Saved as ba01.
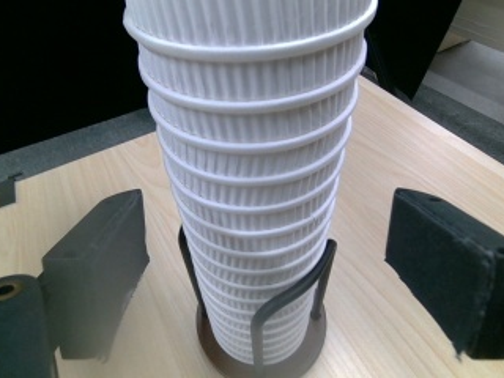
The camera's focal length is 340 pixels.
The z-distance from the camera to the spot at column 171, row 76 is 10 cm.
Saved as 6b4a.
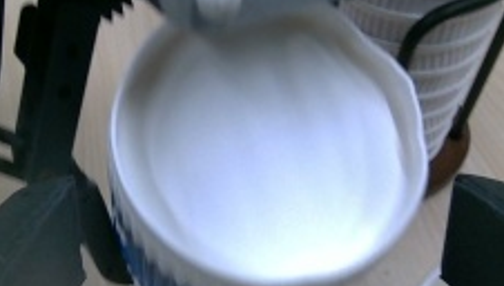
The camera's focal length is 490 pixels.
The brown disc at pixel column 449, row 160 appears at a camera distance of 29 cm.
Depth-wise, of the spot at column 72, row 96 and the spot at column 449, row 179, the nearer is the spot at column 72, row 96.
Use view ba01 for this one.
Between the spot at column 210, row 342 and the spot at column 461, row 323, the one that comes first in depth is the spot at column 461, row 323.
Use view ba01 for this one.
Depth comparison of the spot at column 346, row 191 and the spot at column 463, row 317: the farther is the spot at column 346, row 191.
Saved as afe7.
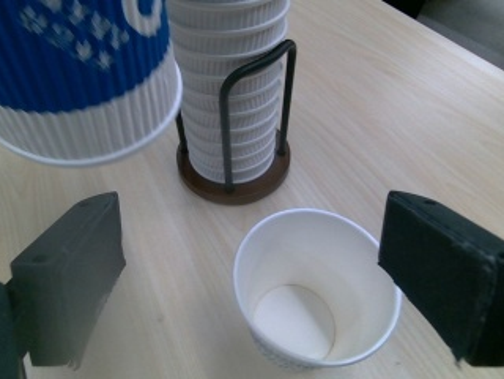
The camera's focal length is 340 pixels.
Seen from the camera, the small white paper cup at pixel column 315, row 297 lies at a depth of 26 cm.
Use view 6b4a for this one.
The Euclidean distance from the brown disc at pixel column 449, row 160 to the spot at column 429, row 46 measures 10 cm.
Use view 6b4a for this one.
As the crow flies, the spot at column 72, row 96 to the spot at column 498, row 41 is 20 cm.
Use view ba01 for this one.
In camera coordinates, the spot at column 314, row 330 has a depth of 27 cm.
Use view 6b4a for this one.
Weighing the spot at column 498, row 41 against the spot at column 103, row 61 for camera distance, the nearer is the spot at column 498, row 41.
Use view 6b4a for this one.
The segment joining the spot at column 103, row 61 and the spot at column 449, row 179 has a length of 26 cm.
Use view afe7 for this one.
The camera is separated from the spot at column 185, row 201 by 30 cm.
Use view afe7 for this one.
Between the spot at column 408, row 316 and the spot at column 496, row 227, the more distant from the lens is the spot at column 496, row 227.
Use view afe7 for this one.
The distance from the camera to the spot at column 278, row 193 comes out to 31 cm.
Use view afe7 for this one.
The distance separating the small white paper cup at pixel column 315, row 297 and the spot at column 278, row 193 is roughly 10 cm.
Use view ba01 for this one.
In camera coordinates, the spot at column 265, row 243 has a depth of 14 cm.
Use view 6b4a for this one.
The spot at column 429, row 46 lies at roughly 21 cm from the camera.
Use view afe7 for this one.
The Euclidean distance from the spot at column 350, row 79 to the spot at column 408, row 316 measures 27 cm.
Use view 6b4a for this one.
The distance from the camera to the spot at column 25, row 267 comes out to 7 cm.
